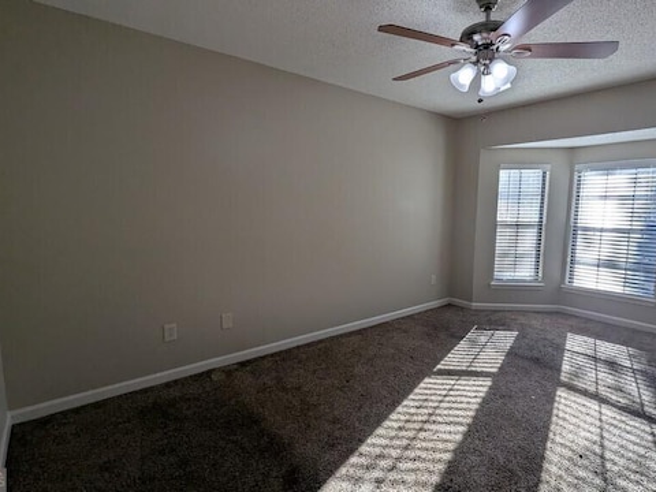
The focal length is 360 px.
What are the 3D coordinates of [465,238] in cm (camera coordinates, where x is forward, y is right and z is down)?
(450, 180, -10)

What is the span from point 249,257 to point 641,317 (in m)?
4.17

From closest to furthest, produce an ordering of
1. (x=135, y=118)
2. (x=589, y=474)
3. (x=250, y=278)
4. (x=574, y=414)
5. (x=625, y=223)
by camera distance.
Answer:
(x=589, y=474) < (x=574, y=414) < (x=135, y=118) < (x=250, y=278) < (x=625, y=223)

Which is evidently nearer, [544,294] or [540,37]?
[540,37]

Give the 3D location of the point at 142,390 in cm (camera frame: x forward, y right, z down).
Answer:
(271, -127, 101)

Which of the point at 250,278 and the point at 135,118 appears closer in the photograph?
the point at 135,118

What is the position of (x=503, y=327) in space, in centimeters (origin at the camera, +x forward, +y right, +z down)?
(376, 195, 90)

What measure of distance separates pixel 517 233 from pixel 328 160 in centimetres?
263

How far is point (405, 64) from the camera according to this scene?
2.80 meters

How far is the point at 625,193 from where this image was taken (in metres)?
3.66

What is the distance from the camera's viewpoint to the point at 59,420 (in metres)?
2.37

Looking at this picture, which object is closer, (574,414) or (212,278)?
(574,414)

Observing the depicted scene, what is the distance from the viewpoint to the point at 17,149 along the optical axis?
2.25 metres

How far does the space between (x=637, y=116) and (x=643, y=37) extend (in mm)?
1106

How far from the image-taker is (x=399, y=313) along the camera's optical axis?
4197 millimetres

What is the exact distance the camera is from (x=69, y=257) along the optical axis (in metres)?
2.44

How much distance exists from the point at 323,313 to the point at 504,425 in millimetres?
1911

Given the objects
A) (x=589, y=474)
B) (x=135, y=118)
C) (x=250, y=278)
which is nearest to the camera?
(x=589, y=474)

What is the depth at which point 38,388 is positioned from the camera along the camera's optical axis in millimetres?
2416

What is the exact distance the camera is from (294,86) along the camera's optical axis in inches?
124

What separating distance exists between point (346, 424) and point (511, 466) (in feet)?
3.08

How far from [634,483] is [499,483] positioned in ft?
2.20

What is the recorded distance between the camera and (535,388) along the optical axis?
248 centimetres
